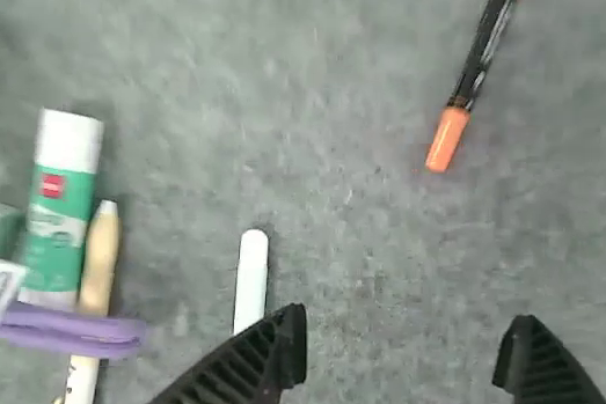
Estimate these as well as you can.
(1) Tell me how far into the scene the green-and-white glue stick at 68,138 sits, measured from the camera. A rough figure will do. Don't use digits.
Solution: one hundred ninety-nine millimetres
(2) the depth at the orange marker at 435,163? A rough figure will do. Don't use digits.
Solution: two hundred twenty-two millimetres
(3) Give the true size of the green-and-white glue stick at 68,138 along its longest axis. A rough figure will do. Don't use digits.
Solution: seventy-four millimetres
